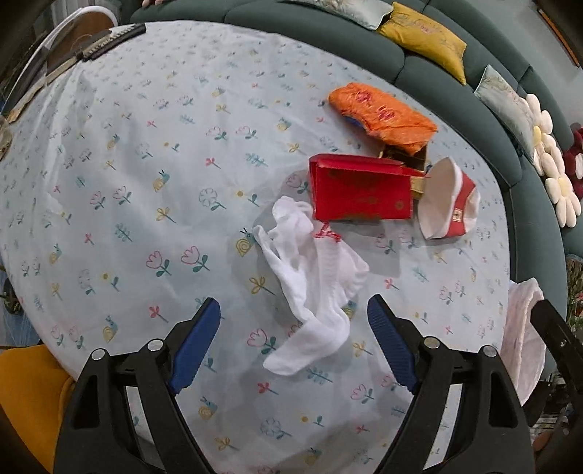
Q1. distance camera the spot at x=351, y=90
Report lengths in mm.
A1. approx. 232 mm

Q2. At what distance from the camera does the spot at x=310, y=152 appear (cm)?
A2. approx. 21.7 cm

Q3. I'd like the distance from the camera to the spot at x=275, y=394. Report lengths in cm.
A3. approx. 13.7 cm

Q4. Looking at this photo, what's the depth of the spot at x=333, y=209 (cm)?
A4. approx. 18.4 cm

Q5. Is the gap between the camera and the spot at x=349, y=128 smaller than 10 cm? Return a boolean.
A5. false

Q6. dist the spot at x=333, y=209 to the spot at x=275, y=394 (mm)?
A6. approx. 156 mm

